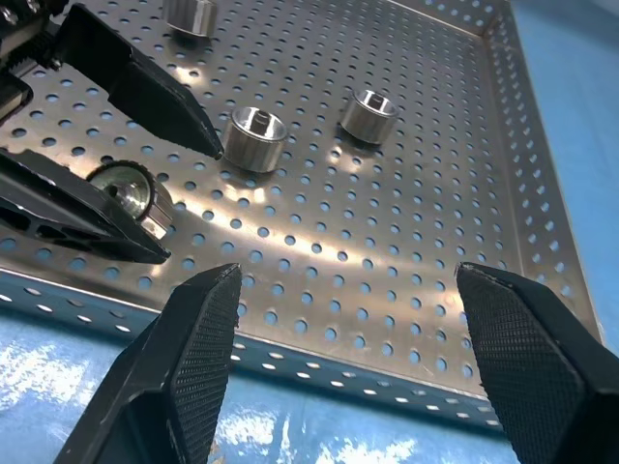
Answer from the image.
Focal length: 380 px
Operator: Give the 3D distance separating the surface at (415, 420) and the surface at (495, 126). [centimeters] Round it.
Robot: 27 cm or so.
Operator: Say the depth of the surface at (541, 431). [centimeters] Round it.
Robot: The depth is 7 cm.
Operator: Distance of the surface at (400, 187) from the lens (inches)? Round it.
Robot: I'd estimate 10 in.
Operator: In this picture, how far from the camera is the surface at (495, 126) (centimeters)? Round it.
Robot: 34 cm, roughly.
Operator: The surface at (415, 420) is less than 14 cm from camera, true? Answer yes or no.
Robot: no
